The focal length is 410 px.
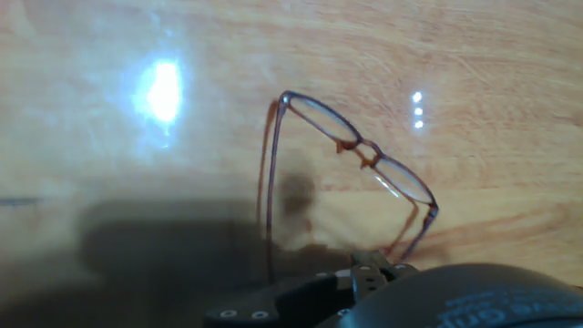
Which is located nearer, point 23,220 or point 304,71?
point 23,220

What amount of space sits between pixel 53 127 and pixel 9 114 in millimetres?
20

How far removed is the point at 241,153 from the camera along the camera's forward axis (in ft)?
0.82

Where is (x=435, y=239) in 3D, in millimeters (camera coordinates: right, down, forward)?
(102, 54, 305)

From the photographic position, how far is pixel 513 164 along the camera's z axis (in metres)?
0.33

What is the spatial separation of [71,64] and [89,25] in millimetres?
23

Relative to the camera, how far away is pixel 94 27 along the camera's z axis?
8.67 inches

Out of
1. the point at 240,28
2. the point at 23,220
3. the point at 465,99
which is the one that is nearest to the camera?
the point at 23,220

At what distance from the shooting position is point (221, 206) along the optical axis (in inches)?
9.76

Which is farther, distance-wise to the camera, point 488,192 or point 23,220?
point 488,192

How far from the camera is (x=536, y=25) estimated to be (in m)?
0.34

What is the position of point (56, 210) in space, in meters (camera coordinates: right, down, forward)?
(-0.127, 0.023, 0.217)

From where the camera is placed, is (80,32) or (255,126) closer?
(80,32)

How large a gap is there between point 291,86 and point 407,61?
90 millimetres

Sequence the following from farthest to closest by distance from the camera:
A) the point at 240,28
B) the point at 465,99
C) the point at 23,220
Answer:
the point at 465,99, the point at 240,28, the point at 23,220

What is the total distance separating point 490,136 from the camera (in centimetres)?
32.1

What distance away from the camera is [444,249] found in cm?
30.9

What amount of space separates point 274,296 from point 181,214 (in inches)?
5.31

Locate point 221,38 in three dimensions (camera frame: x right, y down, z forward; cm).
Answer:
(-4.5, -7.5, 24.5)

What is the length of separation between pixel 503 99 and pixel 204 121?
233 millimetres

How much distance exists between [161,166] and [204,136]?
30 mm

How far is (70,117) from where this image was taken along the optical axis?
0.22 meters

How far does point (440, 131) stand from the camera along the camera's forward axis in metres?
0.30
